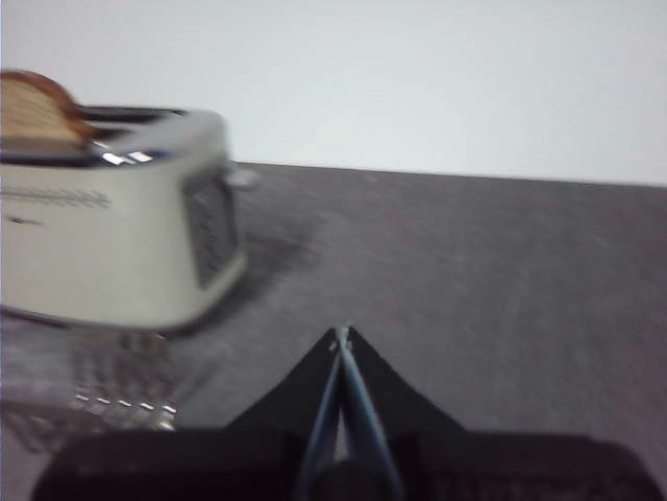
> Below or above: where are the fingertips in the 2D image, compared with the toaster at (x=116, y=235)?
below
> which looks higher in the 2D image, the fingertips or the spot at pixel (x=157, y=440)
the fingertips
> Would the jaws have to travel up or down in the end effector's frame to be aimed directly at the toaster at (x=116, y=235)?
down
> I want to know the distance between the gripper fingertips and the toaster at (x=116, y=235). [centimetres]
30.4
